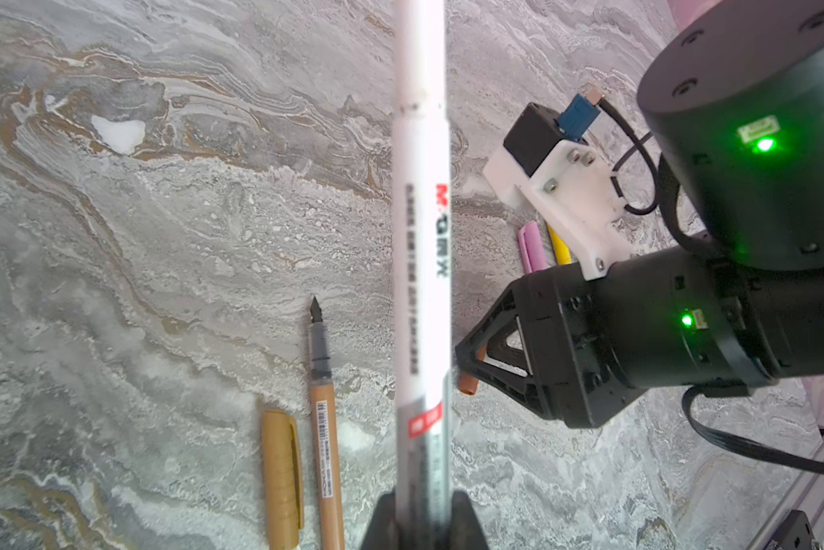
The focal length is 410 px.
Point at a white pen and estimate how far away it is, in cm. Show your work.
Position in the image: (419, 221)
Edges: (393, 283), (451, 282)
Size in the image = sqrt((451 - 393)**2 + (283 - 282)**2) = 58 px
Actual size ~ 1.0 cm
Distance = focal length * actual size / size in the image = 410 * 1.0 / 58 = 7.1 cm
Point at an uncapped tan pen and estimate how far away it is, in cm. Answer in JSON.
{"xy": [328, 444], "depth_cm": 20.6}
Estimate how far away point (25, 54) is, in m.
0.187
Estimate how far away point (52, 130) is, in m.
0.186
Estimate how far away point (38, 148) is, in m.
0.182
